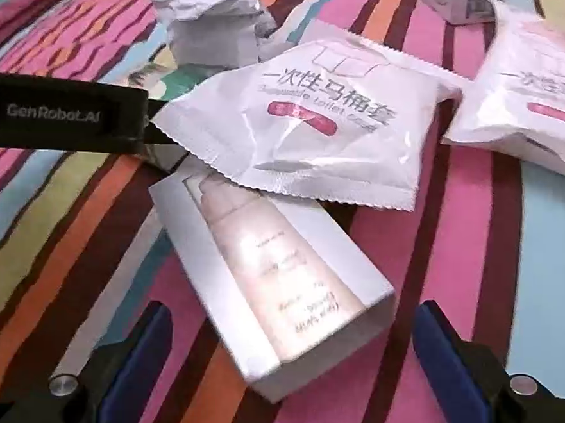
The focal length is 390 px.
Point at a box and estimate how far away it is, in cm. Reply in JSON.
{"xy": [292, 297], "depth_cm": 9.9}
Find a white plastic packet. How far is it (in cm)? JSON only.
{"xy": [327, 120], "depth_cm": 13.4}
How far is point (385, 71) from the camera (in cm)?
14.6
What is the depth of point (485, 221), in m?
0.145
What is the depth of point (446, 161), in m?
0.166
